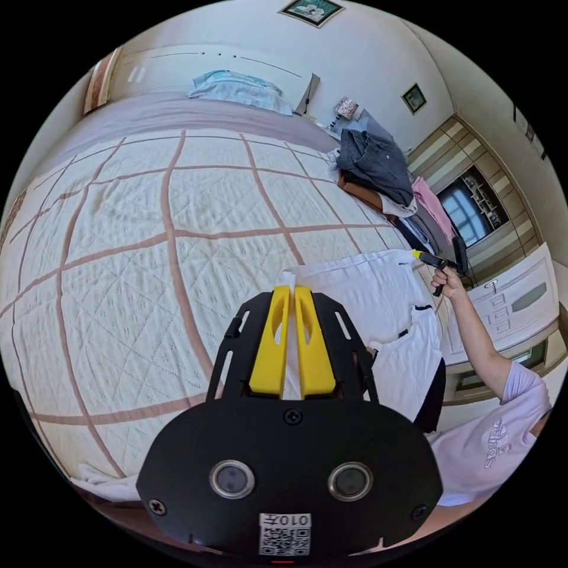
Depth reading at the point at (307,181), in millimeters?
377 mm
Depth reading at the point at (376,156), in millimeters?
391 mm
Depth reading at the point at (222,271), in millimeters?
188 mm
